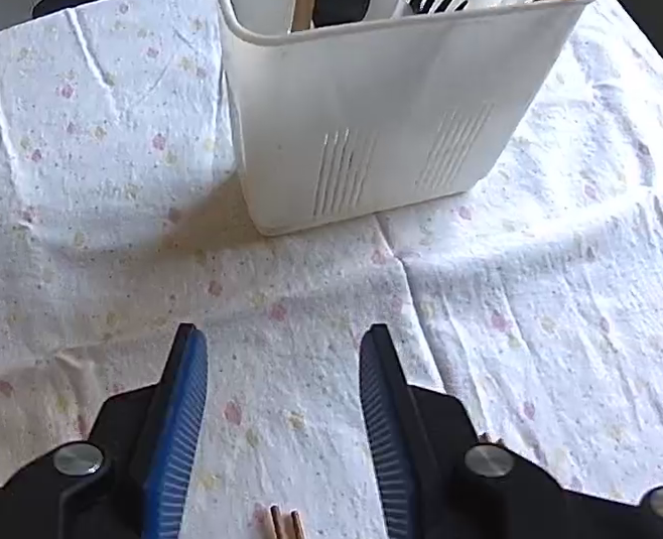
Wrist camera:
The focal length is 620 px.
[request] I'm wondering how far the surface at (x=340, y=43) is from the surface at (x=43, y=46).
[reply] About 10.8 inches.
[request] What's the camera depth reading for the white floral cloth near (x=44, y=177)?
[reply] About 13.0 inches.
[request] nearer the camera? the surface at (x=213, y=384) or the surface at (x=429, y=489)
[reply] The surface at (x=429, y=489).
[request] Which is at a greater distance from the camera, the surface at (x=43, y=46) or the surface at (x=270, y=105)?
[reply] The surface at (x=43, y=46).
[request] Which is nearer to us in this shot, the surface at (x=340, y=43) or the surface at (x=277, y=447)?
[reply] The surface at (x=340, y=43).
